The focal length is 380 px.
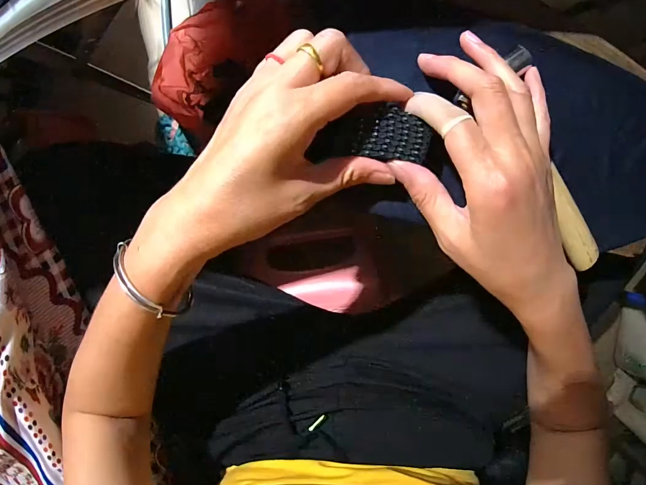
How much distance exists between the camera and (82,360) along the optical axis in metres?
0.225

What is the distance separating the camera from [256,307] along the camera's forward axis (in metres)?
0.446

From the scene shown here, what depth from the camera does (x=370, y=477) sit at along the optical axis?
271mm

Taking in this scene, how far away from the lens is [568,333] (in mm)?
209

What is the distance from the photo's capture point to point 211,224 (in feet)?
0.593

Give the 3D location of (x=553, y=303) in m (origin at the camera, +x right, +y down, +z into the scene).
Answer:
(0.136, 0.038, 0.194)

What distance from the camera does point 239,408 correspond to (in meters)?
0.369

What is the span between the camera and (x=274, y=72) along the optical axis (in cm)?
17.3

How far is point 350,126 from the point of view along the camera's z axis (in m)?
0.188

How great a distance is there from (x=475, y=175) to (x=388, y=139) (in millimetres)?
51

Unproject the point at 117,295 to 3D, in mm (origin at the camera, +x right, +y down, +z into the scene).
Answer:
(-128, 33, 210)

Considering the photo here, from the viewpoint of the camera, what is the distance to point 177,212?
185 millimetres

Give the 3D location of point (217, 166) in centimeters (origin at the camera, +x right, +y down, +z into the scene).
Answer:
(-5.1, -3.6, 17.4)
